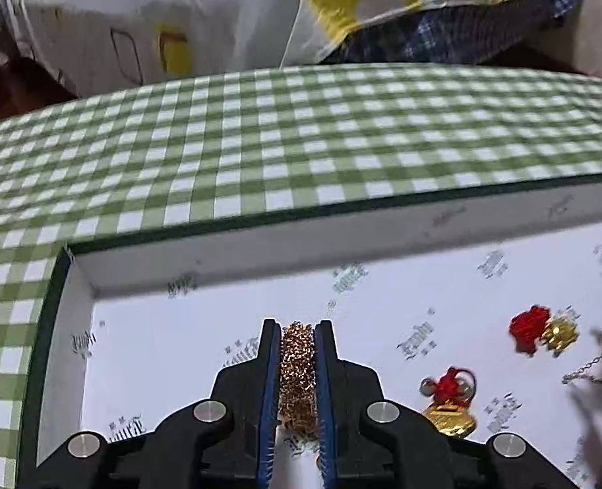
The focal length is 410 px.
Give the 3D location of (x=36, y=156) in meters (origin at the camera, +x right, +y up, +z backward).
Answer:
(-0.235, 0.077, -0.301)

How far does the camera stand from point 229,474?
0.205 ft

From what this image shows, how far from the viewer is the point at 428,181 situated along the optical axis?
0.231 m

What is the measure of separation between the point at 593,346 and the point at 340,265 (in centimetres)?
13.0

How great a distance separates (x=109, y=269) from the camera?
0.171 metres

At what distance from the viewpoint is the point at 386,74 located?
1.154 ft

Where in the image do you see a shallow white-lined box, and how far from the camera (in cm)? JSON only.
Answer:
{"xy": [364, 221], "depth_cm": 17.5}

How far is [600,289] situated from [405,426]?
0.552 feet

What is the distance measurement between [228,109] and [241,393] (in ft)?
0.917

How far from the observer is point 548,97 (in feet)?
1.082

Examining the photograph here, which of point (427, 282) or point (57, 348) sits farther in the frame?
point (427, 282)

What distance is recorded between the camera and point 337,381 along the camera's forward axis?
0.292 ft

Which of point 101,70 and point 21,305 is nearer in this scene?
point 21,305

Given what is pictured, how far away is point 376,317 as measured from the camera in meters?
0.170

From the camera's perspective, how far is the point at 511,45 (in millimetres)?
844

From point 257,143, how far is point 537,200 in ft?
0.614

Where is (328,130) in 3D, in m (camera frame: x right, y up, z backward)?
(0.020, 0.084, -0.289)

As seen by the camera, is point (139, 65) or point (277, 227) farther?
point (139, 65)

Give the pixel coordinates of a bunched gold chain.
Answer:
[299, 369]

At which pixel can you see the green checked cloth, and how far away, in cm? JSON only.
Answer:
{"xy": [233, 125], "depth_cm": 30.4}
